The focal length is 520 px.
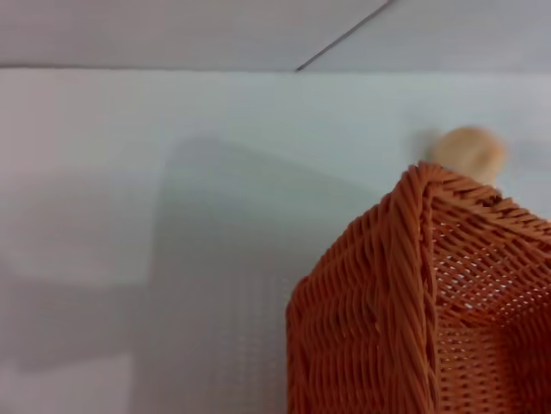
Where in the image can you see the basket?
(413,293)

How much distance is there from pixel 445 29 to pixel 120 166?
0.882 ft

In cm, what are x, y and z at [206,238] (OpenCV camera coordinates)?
(-3.8, 1.8, 31.4)

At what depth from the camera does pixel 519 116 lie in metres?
0.56

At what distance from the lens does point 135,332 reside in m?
0.28

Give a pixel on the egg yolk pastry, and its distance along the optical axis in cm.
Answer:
[469,150], 42.3 cm

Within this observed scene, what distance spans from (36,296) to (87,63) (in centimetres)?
13.1

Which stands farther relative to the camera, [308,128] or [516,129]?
[516,129]

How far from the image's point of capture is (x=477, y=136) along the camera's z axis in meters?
0.43

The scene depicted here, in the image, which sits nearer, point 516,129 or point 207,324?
point 207,324

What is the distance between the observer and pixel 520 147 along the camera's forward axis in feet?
1.80

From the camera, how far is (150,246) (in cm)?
29.3

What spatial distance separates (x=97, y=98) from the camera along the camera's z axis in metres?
0.30

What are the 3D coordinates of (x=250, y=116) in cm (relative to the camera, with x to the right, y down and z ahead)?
(-1.3, -6.4, 35.7)

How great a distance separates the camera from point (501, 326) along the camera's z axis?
378mm

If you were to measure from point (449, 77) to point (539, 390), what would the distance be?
11.42 inches

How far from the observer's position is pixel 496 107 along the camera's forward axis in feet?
1.77

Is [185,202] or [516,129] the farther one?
[516,129]

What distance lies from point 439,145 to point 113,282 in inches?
11.68
